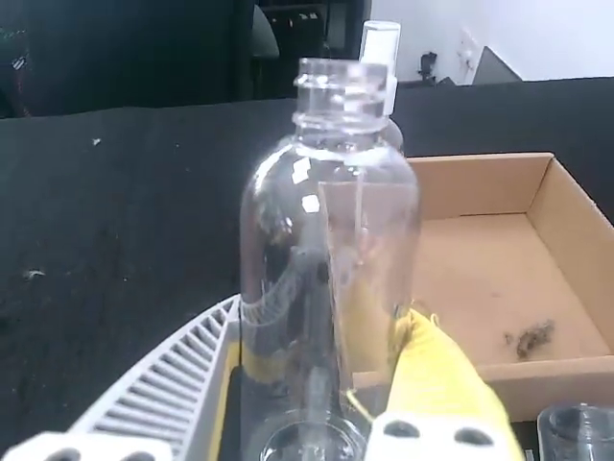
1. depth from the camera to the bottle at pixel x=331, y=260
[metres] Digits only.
0.095
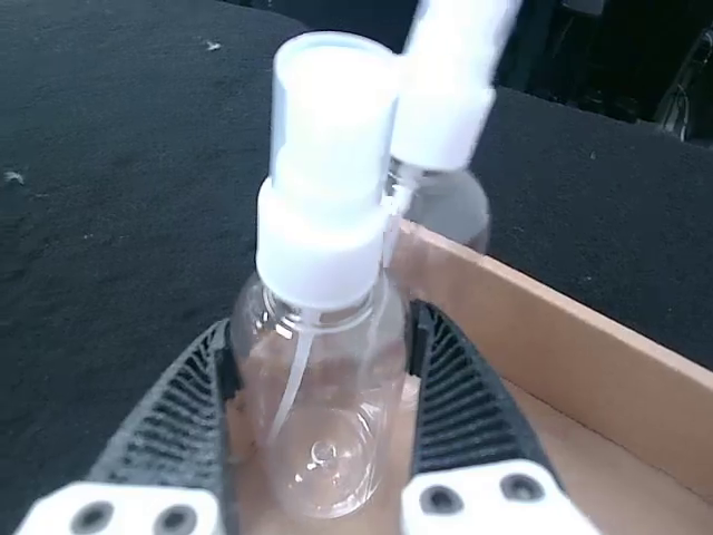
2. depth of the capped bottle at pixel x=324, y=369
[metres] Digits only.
0.102
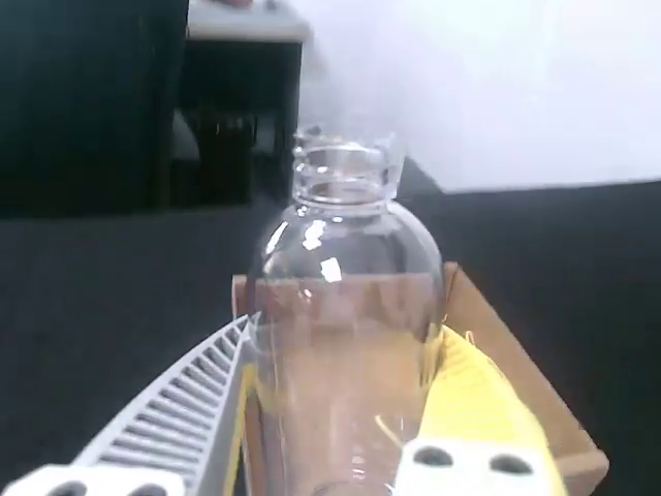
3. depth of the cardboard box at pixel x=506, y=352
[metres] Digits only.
0.278
